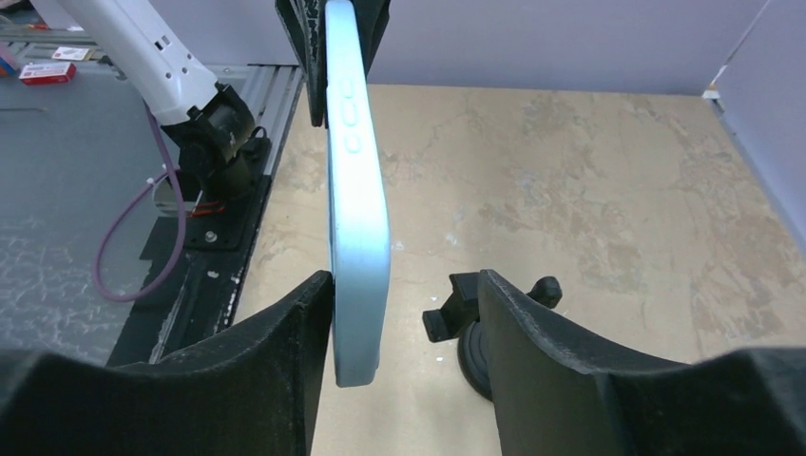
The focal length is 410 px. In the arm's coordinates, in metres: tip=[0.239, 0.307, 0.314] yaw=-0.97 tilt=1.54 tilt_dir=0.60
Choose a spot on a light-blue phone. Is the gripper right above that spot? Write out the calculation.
Light-blue phone: pixel (356, 190)
Going straight down, the gripper lands at: (406, 443)
Gap right in the picture ≈ -0.011 m
Gap up in the picture ≈ -0.013 m (measured parallel to the ground, though from here the point appears above the landing spot)
Picture right, in the arm's axes = (cos(yaw), sin(yaw)) = (cos(-0.97), sin(-0.97)) = (0.565, -0.825)
Picture up, in the arm's axes = (-sin(yaw), cos(yaw)) = (0.825, 0.565)
Move = gap right * picture right + gap up * picture up = -0.011 * (0.565, -0.825) + (-0.013) * (0.825, 0.565) = (-0.017, 0.002) m
Goal = tip + move = (0.239, 0.307) + (-0.017, 0.002) = (0.222, 0.309) m
Distance to move = sqrt((-0.017)^2 + 0.002^2) = 0.017 m
Lined up (within 0.02 m)? 0.017 < 0.02, so yes
